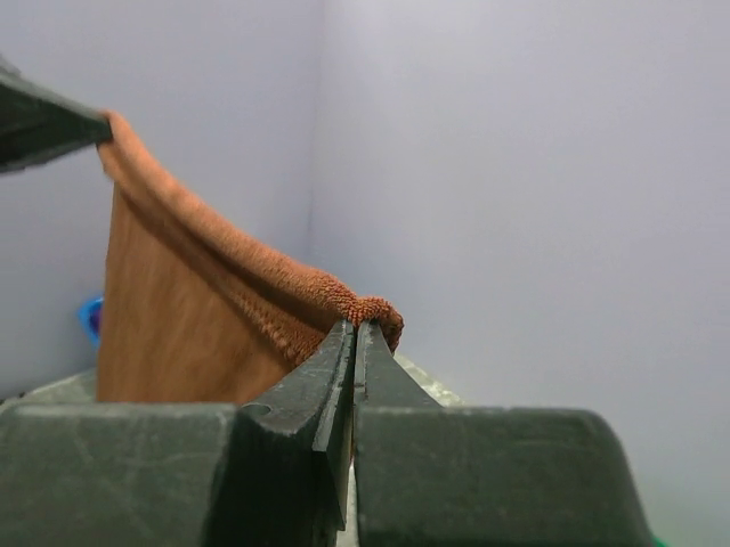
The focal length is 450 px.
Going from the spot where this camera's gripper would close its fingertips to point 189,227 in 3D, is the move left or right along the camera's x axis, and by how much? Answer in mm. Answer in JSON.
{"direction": "left", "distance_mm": 89}

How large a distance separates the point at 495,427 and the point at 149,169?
0.29 m

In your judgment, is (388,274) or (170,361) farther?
(388,274)

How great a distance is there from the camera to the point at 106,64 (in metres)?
0.70

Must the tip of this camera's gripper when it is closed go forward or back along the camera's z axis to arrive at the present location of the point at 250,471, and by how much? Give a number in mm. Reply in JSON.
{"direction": "back", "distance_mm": 111}

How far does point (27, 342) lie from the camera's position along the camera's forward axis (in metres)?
0.79

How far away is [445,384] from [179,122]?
723mm

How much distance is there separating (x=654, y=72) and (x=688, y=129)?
0.08m

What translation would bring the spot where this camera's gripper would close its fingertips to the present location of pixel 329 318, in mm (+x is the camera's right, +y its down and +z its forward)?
(-10, -2, 5)

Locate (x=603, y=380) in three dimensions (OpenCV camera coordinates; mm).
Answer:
(352, 167, 682)

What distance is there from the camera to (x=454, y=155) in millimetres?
776

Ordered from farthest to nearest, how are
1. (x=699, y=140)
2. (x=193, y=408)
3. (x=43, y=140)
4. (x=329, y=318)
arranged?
1. (x=699, y=140)
2. (x=43, y=140)
3. (x=329, y=318)
4. (x=193, y=408)

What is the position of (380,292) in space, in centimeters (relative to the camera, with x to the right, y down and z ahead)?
(1.4, 4.7, 101.0)

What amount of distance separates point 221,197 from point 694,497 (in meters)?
0.96

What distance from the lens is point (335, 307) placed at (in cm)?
14.9

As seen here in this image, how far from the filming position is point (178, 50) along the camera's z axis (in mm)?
762

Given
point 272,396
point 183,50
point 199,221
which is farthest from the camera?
point 183,50

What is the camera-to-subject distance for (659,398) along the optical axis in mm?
629

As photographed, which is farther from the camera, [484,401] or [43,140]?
[484,401]

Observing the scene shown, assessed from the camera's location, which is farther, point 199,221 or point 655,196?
point 655,196

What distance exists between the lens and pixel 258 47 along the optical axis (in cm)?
85.7

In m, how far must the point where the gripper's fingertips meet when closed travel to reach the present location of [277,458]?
0.10

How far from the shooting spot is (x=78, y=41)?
2.176 feet

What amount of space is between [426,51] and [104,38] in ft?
1.68

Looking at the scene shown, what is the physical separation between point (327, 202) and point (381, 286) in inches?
9.62

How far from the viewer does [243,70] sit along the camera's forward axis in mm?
856

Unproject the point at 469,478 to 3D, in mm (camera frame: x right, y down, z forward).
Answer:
(6, 14, 30)
